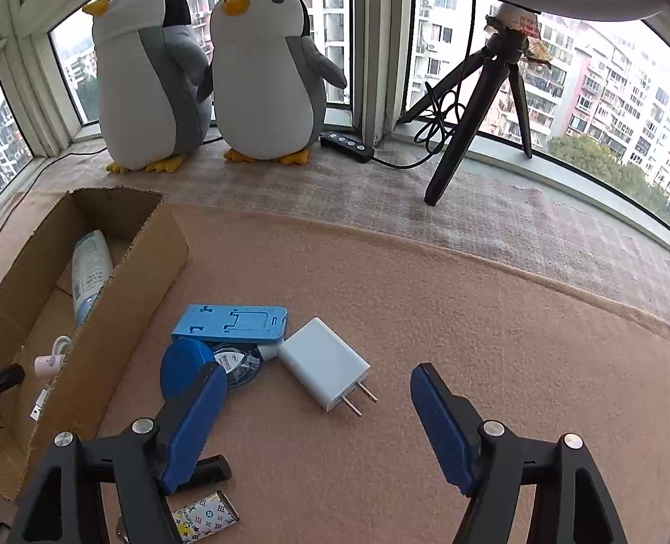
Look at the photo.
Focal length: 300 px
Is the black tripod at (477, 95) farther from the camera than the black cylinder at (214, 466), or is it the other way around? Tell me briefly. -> The black tripod is farther.
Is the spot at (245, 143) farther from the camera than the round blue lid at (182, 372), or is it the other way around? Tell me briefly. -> The spot at (245, 143) is farther.
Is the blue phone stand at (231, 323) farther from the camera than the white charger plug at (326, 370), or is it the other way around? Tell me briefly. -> The blue phone stand is farther.
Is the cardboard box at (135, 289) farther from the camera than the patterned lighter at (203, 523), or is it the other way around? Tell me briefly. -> The cardboard box is farther.
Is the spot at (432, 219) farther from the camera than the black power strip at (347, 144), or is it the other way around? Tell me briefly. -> The black power strip at (347, 144) is farther.
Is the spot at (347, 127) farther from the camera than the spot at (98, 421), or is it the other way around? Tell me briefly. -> The spot at (347, 127) is farther.
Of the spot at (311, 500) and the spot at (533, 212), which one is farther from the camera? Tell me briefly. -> The spot at (533, 212) is deeper.
